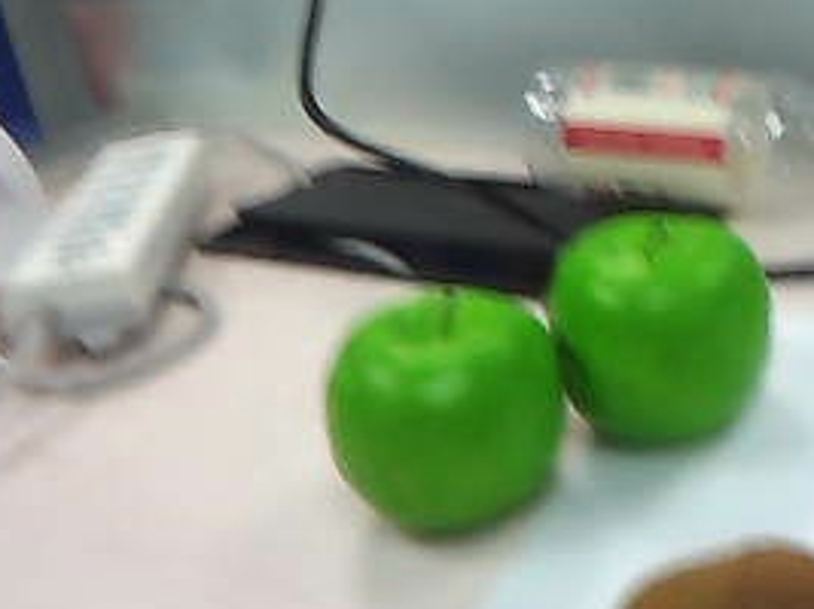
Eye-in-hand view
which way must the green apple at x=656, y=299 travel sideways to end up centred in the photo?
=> Left
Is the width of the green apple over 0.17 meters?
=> Nope
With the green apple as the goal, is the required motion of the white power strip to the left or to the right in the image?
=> Right
